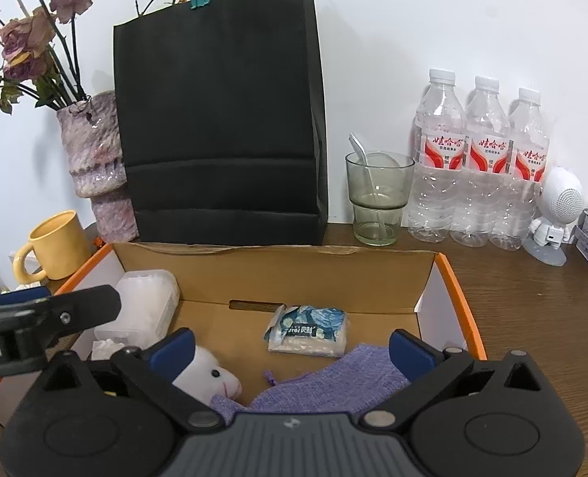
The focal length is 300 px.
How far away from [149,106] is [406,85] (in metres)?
0.321

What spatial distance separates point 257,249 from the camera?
25.8cm

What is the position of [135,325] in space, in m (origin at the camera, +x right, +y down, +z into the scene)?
(-0.138, 0.073, 0.226)

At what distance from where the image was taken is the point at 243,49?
25.6 cm

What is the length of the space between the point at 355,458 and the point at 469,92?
0.422 m

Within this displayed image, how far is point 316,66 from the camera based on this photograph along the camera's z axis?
265mm

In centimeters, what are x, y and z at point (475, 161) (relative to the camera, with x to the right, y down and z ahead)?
(22.2, -9.9, 31.0)

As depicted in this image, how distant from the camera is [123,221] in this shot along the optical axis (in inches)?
16.57

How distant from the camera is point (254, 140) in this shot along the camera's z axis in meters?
0.300

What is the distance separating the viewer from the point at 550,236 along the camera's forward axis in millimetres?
319

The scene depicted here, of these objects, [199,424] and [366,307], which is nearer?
[199,424]

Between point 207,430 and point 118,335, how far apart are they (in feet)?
0.742

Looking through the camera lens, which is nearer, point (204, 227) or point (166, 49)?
point (166, 49)

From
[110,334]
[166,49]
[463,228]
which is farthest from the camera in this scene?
[463,228]

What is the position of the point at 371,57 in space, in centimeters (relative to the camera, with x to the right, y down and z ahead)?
(9.8, -23.6, 32.6)

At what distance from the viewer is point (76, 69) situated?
273 millimetres

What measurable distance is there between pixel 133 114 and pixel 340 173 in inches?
11.45

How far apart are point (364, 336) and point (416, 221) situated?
0.191 m

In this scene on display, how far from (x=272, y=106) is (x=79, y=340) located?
0.975 feet

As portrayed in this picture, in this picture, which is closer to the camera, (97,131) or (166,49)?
(166,49)

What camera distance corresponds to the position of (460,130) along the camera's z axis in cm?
30.2

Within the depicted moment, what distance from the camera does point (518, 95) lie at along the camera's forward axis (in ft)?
0.957

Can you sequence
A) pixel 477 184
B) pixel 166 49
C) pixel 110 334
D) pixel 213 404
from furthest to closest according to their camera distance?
1. pixel 477 184
2. pixel 166 49
3. pixel 110 334
4. pixel 213 404
